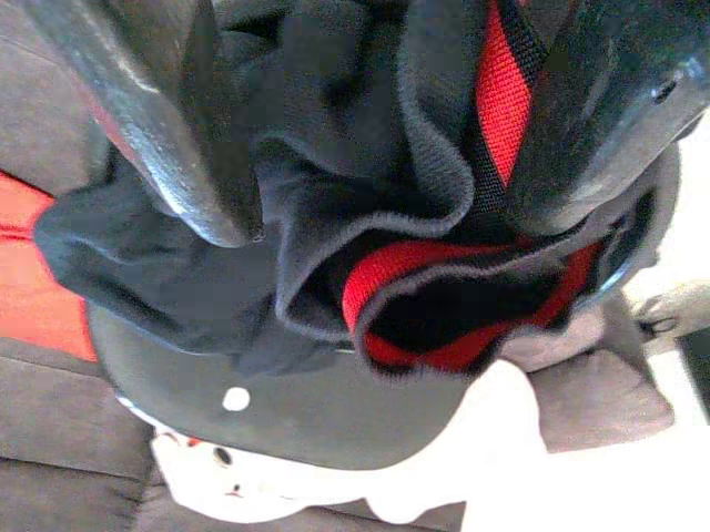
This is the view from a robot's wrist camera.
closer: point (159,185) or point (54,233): Point (159,185)
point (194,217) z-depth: 7.8 cm
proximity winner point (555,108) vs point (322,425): Point (555,108)
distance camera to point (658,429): 83.2 cm
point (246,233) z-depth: 9.2 cm
